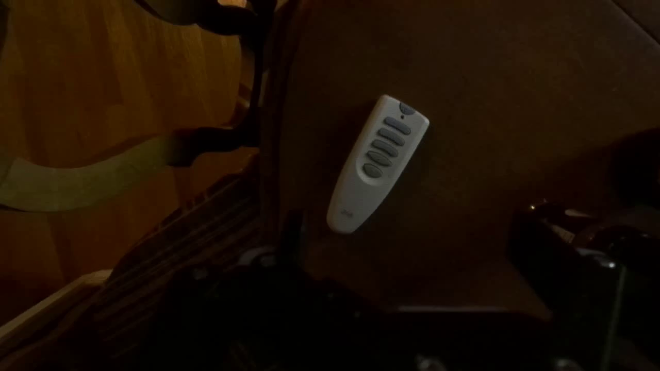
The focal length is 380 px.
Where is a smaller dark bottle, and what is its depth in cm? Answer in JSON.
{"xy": [636, 160], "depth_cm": 33.9}
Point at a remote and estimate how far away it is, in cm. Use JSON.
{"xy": [395, 127], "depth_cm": 33.2}
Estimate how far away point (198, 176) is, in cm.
116.3
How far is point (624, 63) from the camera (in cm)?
34.3
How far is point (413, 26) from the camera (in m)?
0.335
